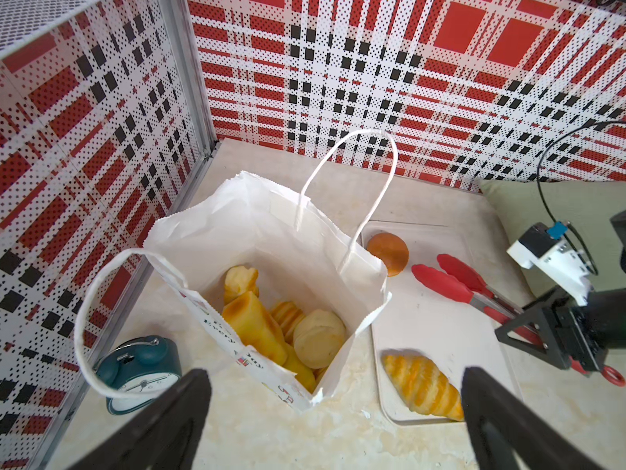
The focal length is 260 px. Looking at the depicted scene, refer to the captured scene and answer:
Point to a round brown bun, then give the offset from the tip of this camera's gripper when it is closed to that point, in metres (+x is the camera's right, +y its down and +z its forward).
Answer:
(387, 252), offset (0.149, -0.017, 0.441)

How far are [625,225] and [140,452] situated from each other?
370 mm

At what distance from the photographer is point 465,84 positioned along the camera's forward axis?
54.8cm

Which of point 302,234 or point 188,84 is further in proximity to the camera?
point 188,84

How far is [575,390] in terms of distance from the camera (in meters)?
0.467

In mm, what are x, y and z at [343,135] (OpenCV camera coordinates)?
(85, -249, 699)

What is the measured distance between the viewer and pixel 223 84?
0.627m

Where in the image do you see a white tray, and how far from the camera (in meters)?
(421, 325), 0.507 meters

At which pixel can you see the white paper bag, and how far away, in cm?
(279,227), 34.8 cm

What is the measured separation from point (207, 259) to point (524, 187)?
71.6cm

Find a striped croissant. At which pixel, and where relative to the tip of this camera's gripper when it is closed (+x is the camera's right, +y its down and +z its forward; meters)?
[421,384], offset (0.165, 0.171, 0.310)

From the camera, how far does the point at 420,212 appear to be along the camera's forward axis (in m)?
0.670

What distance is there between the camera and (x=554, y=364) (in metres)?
0.278

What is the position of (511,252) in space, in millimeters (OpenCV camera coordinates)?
(255, 21, 318)

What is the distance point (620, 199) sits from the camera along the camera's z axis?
57.3 cm

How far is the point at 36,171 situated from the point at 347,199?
0.529m

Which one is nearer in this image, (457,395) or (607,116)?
(457,395)

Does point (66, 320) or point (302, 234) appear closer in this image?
point (302, 234)

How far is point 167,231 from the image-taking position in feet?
0.853

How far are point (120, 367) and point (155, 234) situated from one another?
212 mm

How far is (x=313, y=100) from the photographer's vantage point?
0.632 meters
